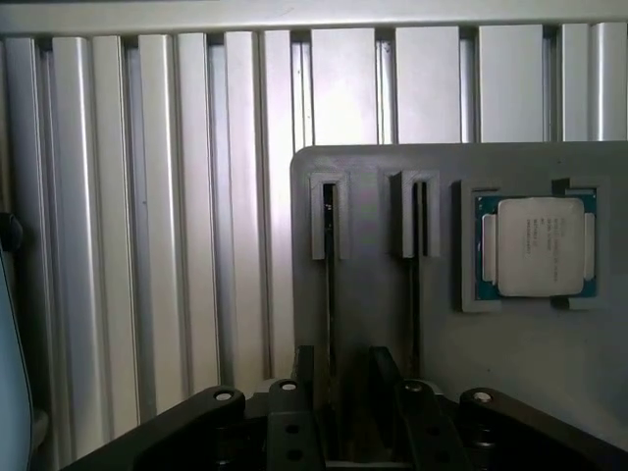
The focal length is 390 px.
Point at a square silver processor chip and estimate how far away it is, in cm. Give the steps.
Position in the image: (540, 230)
Endpoints: (540, 197), (540, 296)
Size in the image = 296 - 197 = 99 px
True size ~ 4.3 cm
Depth = focal length * true size / size in the image = 390 * 4.3 / 99 = 16.9 cm
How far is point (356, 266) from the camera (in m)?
0.176
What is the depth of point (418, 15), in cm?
18.2
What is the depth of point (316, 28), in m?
0.183
